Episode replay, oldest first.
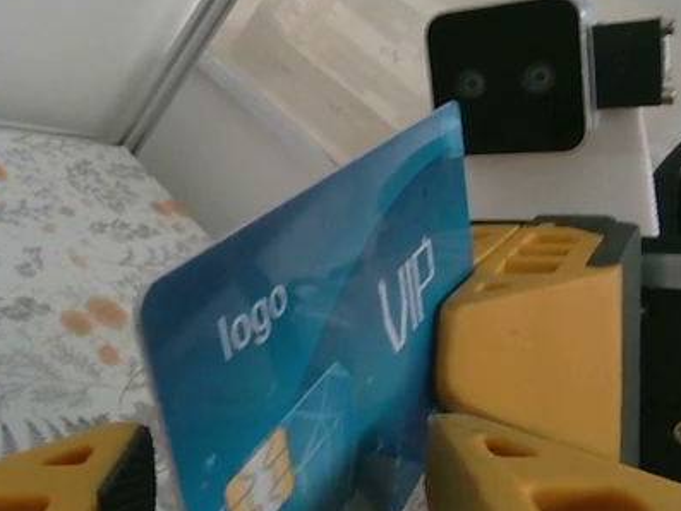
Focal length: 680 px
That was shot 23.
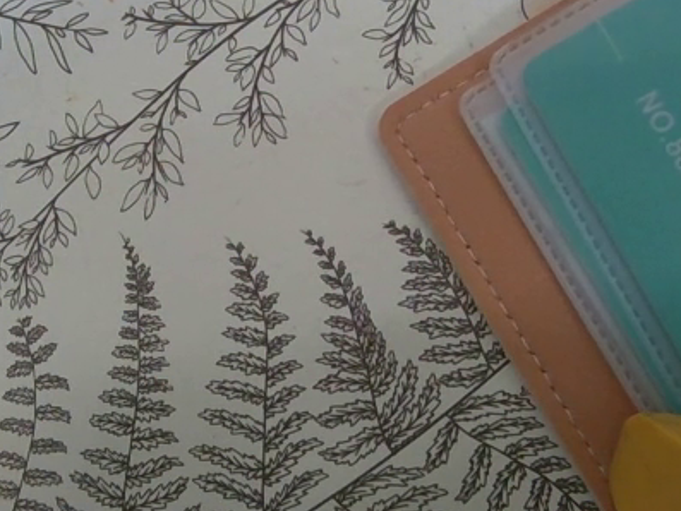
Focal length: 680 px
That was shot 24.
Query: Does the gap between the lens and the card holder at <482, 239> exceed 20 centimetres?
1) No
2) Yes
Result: 1) No
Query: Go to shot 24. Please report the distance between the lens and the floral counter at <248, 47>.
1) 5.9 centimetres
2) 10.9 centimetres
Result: 2) 10.9 centimetres
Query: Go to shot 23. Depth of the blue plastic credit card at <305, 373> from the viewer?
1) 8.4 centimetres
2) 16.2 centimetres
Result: 1) 8.4 centimetres
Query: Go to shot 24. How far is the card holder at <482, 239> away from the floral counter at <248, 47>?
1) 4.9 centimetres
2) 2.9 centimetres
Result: 1) 4.9 centimetres
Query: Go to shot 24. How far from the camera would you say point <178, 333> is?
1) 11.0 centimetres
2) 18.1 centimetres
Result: 1) 11.0 centimetres
